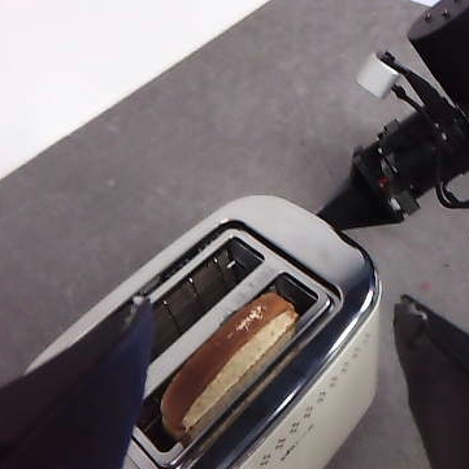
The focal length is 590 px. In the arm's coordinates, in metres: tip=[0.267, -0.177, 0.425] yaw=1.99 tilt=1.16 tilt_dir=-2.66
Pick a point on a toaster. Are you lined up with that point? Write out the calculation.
Toaster: at (290, 433)
Going straight down, the gripper lands: below the picture
Error right in the picture ≈ -0.026 m
Error up in the picture ≈ 0.091 m
Picture right, in the arm's axes = (cos(yaw), sin(yaw)) = (cos(1.99), sin(1.99)) = (-0.407, 0.913)
Picture up, in the arm's axes = (-sin(yaw), cos(yaw)) = (-0.913, -0.407)
Move = error right × picture right + error up × picture up = -0.026 × (-0.407, 0.913) + 0.091 × (-0.913, -0.407) = (-0.073, -0.061) m
Goal = tip + move = (0.267, -0.177) + (-0.073, -0.061) = (0.194, -0.238) m
Length of the move = √((-0.073)² + (-0.061)²) = 0.095 m
Lined up (within 0.02 m)? 0.095 ≥ 0.02, so no
